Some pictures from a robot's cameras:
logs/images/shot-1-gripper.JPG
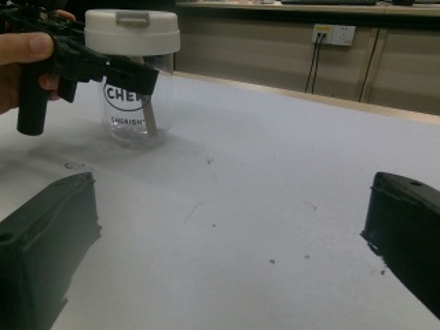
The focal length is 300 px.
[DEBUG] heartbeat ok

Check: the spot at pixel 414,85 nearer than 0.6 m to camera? No.
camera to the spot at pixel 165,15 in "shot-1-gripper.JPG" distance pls Approx. 0.251 m.
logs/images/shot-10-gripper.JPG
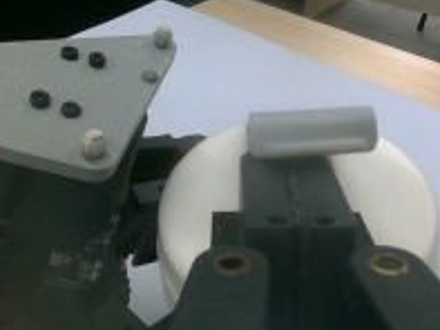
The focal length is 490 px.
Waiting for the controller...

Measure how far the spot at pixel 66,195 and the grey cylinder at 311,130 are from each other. Approx. 0.069 m.
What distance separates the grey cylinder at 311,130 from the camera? Approx. 0.098 m.
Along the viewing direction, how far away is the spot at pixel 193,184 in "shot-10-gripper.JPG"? Approx. 0.136 m.
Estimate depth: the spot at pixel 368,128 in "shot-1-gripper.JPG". Approx. 0.362 m.
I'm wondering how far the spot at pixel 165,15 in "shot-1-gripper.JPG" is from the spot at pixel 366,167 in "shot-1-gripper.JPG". Approx. 0.226 m.
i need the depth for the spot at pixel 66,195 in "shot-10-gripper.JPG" Approx. 0.131 m.
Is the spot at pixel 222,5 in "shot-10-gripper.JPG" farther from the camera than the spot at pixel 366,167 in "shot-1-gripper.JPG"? Yes.
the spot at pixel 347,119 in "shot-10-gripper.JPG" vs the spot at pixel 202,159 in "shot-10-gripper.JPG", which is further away The spot at pixel 202,159 in "shot-10-gripper.JPG".
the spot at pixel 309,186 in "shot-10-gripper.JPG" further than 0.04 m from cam Yes.
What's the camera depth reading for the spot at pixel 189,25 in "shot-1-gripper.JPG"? Approx. 1.595 m.
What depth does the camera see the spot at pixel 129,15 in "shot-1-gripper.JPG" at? Approx. 0.229 m.
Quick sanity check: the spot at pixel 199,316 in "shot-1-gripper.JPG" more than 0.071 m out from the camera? Yes.
